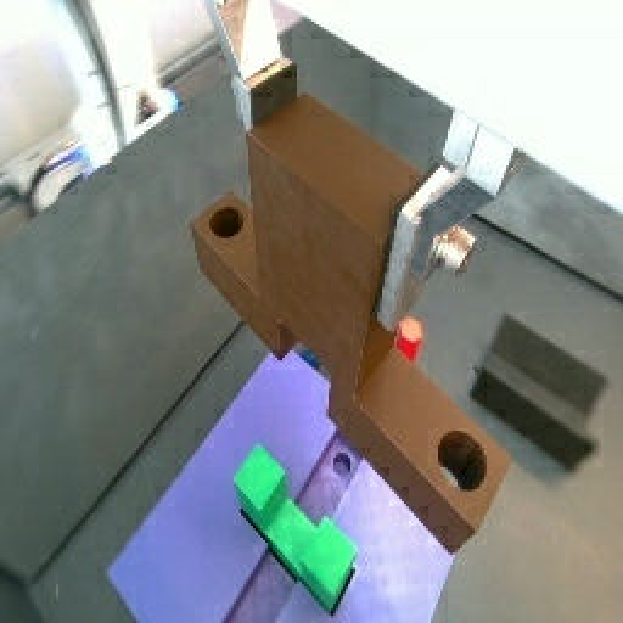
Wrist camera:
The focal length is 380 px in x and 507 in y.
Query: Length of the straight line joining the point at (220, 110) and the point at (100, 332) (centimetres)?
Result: 25.2 centimetres
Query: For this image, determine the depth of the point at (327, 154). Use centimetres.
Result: 13.9 centimetres
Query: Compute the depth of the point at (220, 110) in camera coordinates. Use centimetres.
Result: 48.7 centimetres
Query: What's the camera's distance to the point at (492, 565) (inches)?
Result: 14.4 inches
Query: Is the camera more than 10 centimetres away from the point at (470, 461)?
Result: Yes
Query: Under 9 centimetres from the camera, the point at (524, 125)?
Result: Yes
